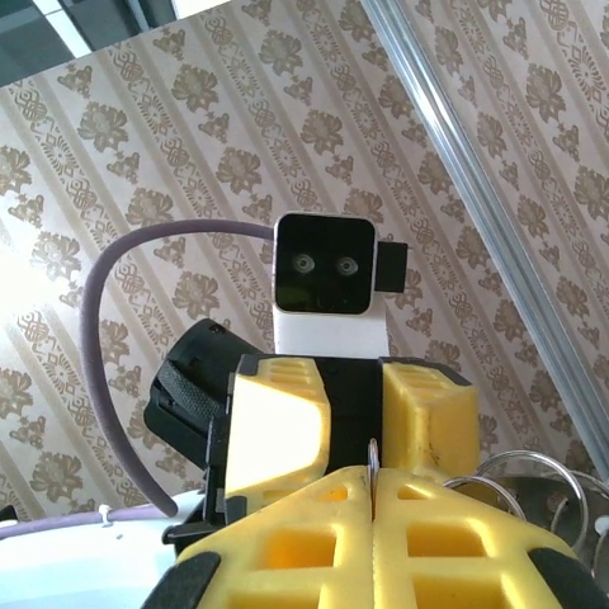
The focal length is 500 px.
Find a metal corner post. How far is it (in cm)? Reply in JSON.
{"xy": [563, 364], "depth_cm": 81.9}
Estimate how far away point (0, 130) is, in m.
0.667
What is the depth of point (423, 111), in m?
0.793
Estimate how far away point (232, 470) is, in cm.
13.4
